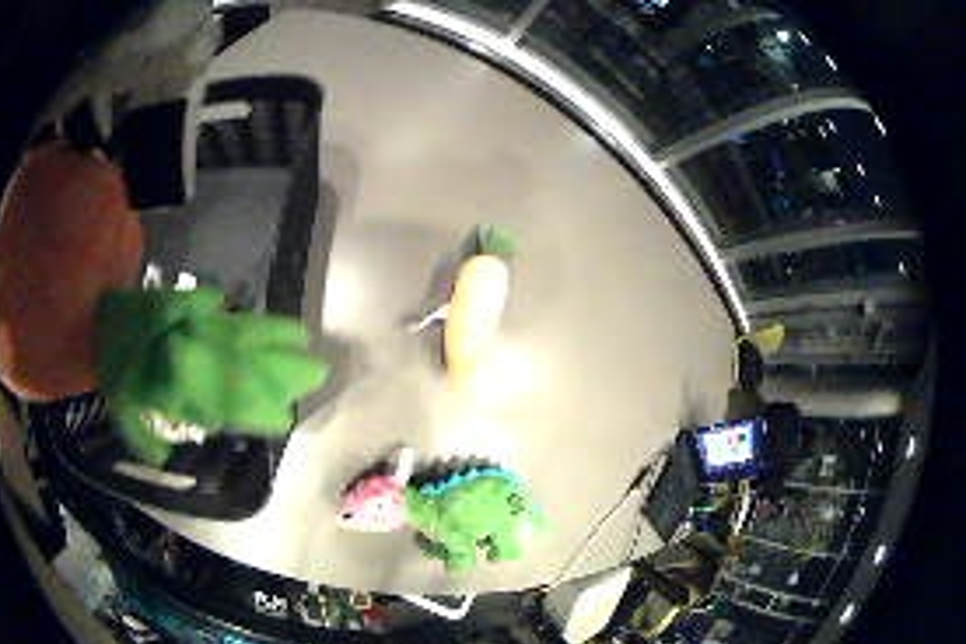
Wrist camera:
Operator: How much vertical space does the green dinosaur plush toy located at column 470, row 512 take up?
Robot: 7.2 centimetres
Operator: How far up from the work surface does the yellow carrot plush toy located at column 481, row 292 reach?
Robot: 5.8 centimetres
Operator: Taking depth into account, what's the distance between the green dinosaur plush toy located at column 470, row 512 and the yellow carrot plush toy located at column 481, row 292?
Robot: 24.9 centimetres
